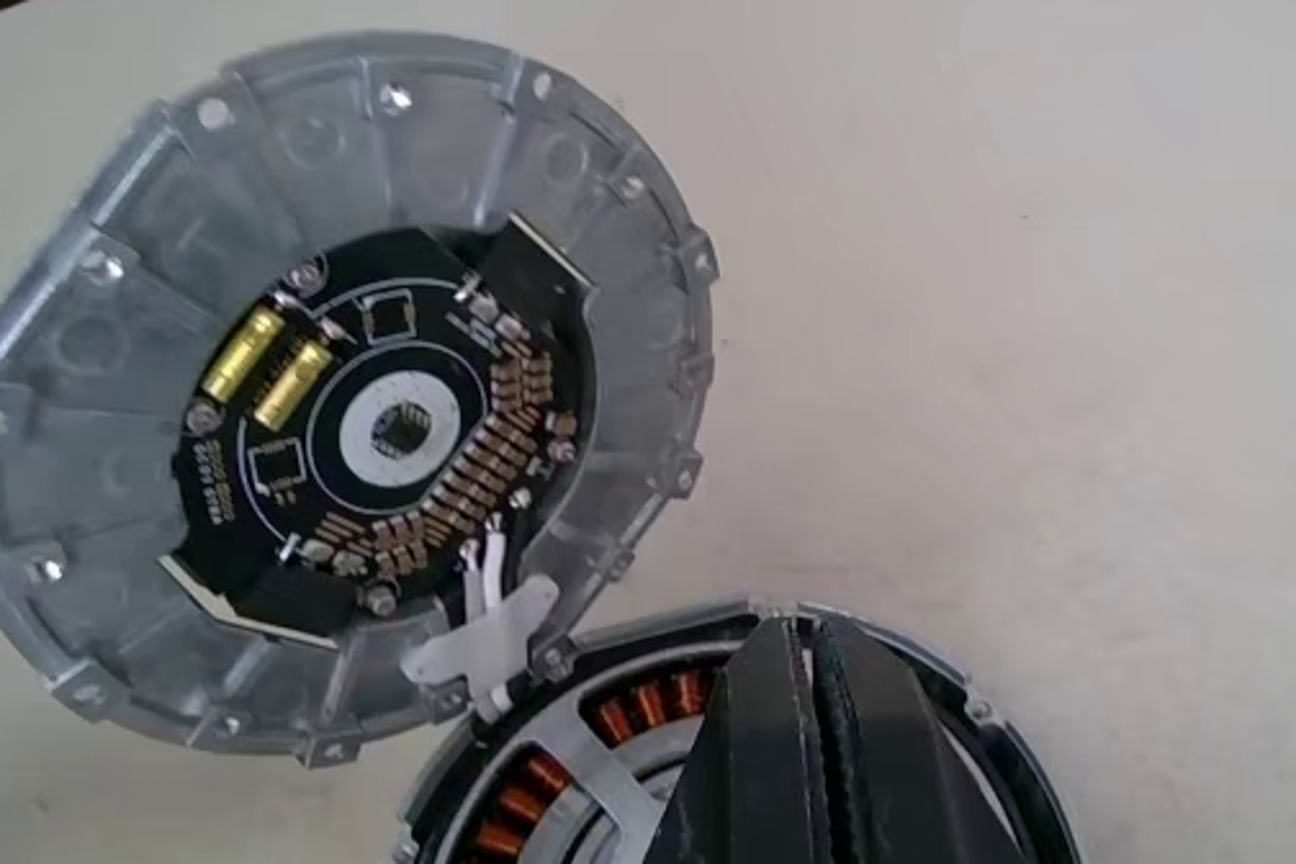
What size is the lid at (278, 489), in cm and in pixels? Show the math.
Actual size ≈ 8.9 cm
Opposite edges: (109, 719), (579, 85)
Size in the image = √((579 - 109)² + (719 - 85)²) = 789 px
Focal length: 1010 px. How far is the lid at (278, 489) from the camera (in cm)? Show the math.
Depth = focal length · actual size / size in the image = 1010 · 8.9 / 789 = 11.4 cm
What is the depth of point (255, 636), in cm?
12.3
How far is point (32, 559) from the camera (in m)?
0.10
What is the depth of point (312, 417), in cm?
11.8
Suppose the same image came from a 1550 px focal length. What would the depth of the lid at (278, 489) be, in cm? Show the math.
Depth = focal length · actual size / size in the image = 1550 · 8.9 / 789 = 17.5 cm
